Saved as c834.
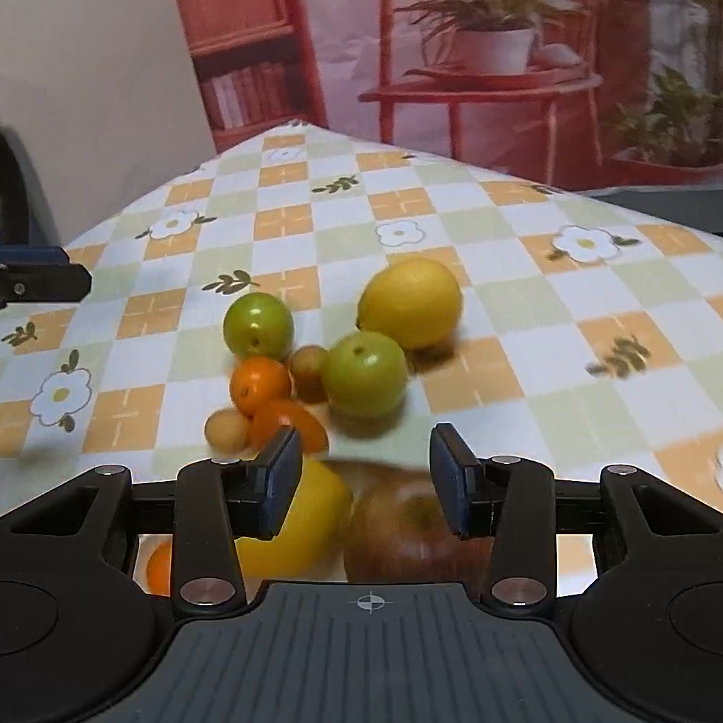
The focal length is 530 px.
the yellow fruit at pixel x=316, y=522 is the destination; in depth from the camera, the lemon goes closer
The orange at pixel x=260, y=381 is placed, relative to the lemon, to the left in this shot.
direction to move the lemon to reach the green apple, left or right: left
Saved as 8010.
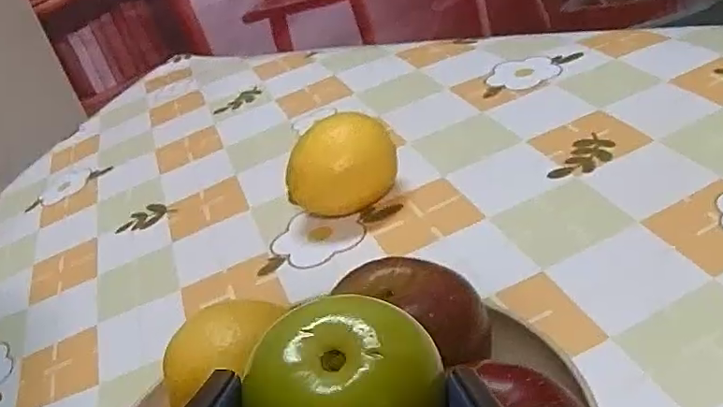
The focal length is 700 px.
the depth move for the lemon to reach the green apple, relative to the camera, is closer
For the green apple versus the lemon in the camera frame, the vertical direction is down.
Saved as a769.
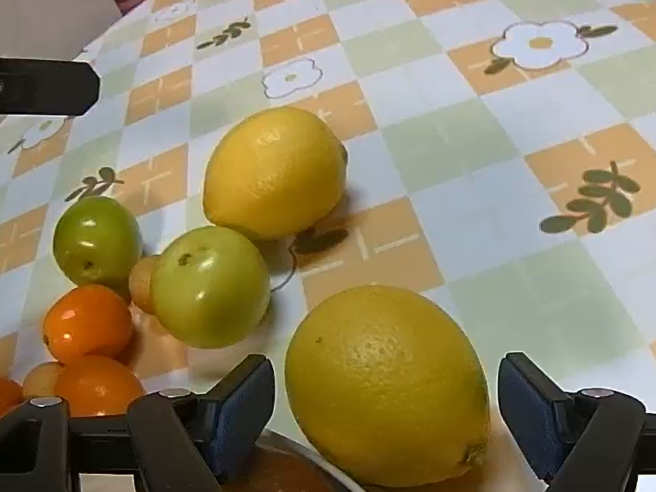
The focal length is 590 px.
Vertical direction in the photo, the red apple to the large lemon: up.
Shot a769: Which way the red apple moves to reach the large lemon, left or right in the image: right.
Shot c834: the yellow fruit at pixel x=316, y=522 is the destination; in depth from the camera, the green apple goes closer
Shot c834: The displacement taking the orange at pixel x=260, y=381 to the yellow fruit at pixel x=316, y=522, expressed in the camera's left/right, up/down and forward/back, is 37 millimetres to the right, 47 millimetres down and 81 millimetres back.
